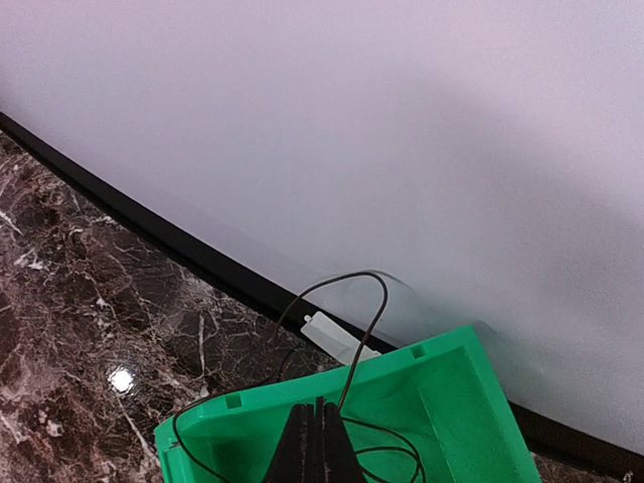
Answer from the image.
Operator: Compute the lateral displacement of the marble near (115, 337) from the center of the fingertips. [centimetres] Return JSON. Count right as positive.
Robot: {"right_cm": -15.0}
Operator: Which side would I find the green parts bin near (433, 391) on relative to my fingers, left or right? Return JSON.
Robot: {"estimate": "right"}
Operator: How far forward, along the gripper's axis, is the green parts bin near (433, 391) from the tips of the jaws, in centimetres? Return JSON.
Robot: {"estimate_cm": 7.4}
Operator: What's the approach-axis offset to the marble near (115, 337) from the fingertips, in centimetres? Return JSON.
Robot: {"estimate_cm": 11.0}
